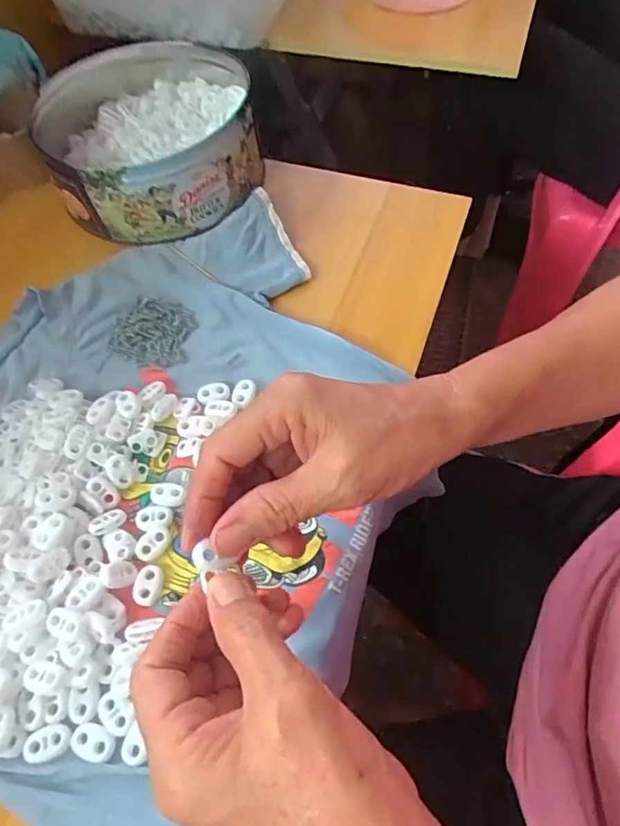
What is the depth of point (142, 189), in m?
0.452
